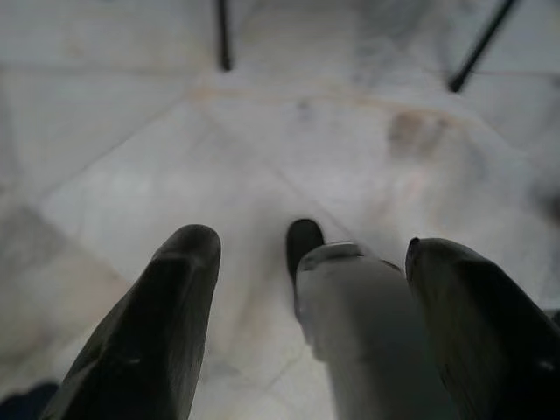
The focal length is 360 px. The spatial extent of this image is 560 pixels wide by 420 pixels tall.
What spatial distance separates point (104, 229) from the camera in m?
0.637

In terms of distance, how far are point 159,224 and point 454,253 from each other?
2.029ft

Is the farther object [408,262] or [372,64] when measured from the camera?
[372,64]

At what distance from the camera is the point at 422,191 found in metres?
0.674

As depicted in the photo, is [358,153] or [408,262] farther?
[358,153]

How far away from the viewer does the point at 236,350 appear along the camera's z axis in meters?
0.639

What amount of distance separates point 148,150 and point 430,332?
64.2cm

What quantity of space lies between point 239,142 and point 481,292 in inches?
24.25

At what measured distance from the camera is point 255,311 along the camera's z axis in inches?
25.32

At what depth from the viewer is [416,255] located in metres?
0.097

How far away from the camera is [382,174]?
672 millimetres

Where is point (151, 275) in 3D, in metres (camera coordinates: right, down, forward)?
(-0.025, 0.013, 0.068)

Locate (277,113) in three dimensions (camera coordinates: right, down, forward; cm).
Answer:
(-0.9, -18.1, 66.4)

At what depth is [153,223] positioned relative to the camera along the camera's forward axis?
64.2 centimetres

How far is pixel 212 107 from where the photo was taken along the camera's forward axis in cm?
65.5

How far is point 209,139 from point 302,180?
7.34 inches

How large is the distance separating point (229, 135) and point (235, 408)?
0.495m

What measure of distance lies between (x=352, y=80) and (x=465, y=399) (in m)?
0.674

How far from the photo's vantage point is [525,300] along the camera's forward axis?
0.066 meters

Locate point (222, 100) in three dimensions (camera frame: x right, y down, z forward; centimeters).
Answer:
(-11.1, -20.4, 65.8)
